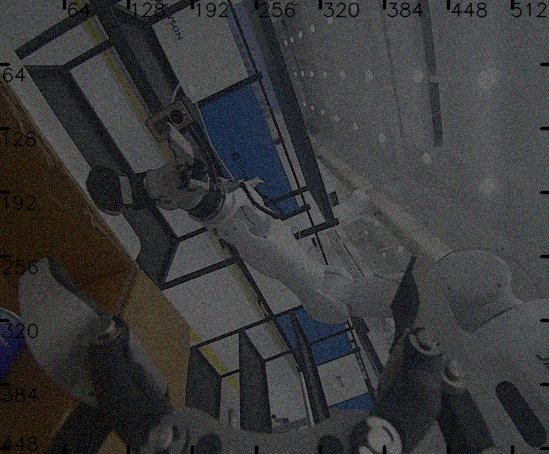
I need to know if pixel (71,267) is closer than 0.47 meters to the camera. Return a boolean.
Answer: True
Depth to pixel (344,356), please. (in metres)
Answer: Approx. 4.40 meters
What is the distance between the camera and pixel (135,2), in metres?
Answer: Approx. 2.30 meters
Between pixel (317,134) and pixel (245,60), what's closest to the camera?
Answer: Pixel (245,60)
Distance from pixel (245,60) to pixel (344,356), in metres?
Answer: Approx. 4.20 meters
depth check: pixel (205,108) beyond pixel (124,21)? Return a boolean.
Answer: True
